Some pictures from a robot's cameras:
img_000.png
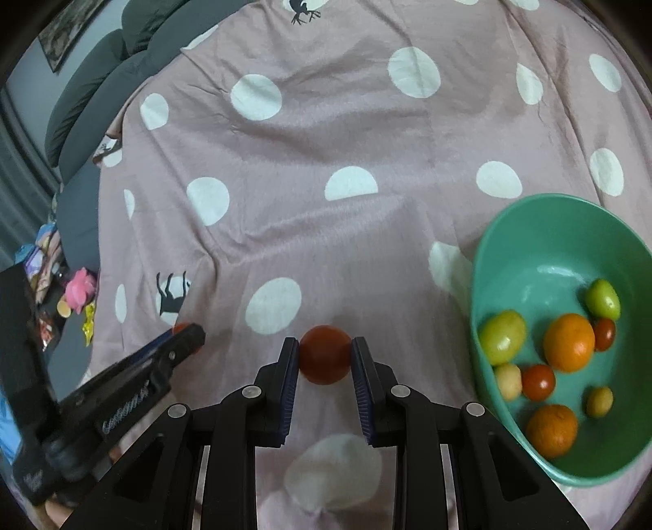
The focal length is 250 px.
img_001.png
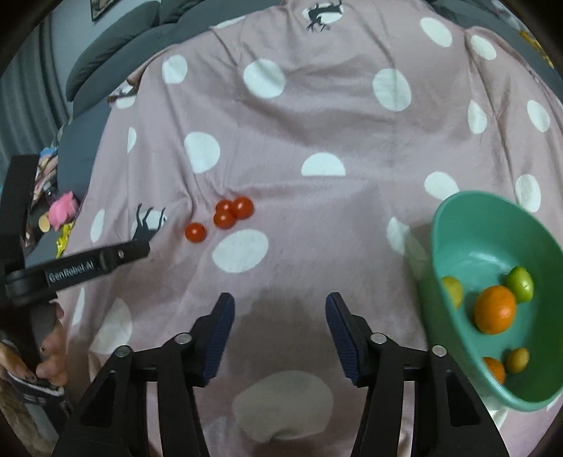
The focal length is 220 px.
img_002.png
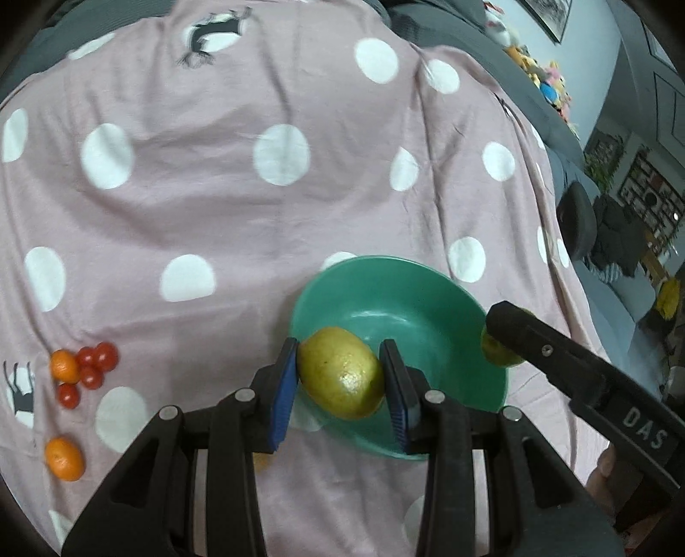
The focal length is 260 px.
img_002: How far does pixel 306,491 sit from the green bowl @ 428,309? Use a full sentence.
The green bowl @ 428,309 and pixel 306,491 are 23.4 cm apart.
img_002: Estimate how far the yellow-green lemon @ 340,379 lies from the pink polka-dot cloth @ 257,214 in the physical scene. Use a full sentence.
Between the pink polka-dot cloth @ 257,214 and the yellow-green lemon @ 340,379, the distance is 24.5 cm.
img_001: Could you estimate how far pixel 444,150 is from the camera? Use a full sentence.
Along the camera's viewing axis, pixel 444,150 is 27.3 cm out.
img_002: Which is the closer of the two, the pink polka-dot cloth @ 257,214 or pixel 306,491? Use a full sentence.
From the camera's viewpoint, the closer of the pink polka-dot cloth @ 257,214 and pixel 306,491 is pixel 306,491.
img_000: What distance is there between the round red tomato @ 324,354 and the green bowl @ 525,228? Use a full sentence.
The distance from the round red tomato @ 324,354 to the green bowl @ 525,228 is 17.5 cm.
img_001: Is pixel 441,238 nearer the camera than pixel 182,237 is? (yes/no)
Yes.
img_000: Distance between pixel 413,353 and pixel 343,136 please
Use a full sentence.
The real-world distance between pixel 413,353 and pixel 343,136 is approximately 26.0 cm.
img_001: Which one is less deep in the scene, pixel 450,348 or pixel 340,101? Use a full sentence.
Between pixel 450,348 and pixel 340,101, the one closer to the camera is pixel 450,348.
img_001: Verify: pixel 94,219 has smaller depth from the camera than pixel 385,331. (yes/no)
No.
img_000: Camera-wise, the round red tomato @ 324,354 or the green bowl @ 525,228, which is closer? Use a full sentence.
Out of the round red tomato @ 324,354 and the green bowl @ 525,228, closest to the camera is the round red tomato.
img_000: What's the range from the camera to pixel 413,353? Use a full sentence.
Seen from the camera, pixel 413,353 lies at a depth of 17.0 cm.
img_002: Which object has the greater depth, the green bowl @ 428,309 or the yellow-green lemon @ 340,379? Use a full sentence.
Between the green bowl @ 428,309 and the yellow-green lemon @ 340,379, the greater distance from the camera belongs to the green bowl.
